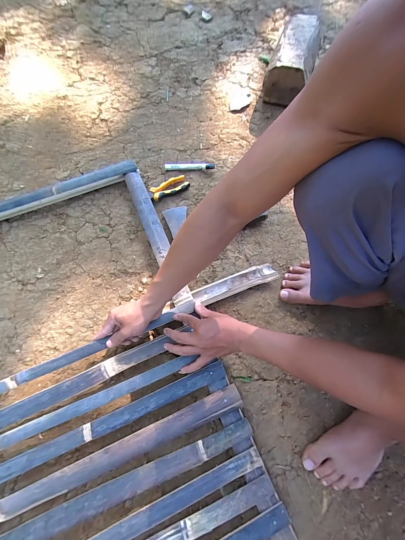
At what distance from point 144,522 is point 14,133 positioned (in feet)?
3.42

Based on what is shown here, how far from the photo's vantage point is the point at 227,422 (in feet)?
1.62

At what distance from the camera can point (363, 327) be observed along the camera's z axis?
577 millimetres

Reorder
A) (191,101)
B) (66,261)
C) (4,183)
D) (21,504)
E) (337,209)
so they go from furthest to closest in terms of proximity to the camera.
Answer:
(191,101) > (4,183) > (66,261) > (21,504) > (337,209)

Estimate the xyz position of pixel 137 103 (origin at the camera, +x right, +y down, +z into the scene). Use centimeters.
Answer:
(-21.5, -54.7, 81.7)

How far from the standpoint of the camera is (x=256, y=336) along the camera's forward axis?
45.0 centimetres

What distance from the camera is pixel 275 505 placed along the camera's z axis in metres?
0.46

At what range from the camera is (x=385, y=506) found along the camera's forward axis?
1.582ft

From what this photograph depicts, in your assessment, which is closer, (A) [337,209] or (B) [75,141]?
(A) [337,209]

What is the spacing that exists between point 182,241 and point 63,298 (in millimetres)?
385

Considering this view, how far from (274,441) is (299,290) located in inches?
12.59

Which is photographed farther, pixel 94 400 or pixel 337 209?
pixel 94 400

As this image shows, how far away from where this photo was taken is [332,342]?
15.08 inches

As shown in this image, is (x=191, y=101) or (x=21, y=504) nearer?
(x=21, y=504)

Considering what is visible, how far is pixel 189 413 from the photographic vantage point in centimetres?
48.7

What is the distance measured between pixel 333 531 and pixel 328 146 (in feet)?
2.16

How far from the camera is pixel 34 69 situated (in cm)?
86.9

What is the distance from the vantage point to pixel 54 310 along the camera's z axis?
1.940 feet

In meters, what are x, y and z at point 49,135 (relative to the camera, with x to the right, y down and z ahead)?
(-0.478, -0.423, 0.777)

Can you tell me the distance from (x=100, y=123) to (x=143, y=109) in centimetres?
14.3

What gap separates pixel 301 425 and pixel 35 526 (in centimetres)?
52.0

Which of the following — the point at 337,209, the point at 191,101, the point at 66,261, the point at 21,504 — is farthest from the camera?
the point at 191,101

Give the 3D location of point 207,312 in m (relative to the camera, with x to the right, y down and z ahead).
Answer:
(0.010, 0.091, 0.530)
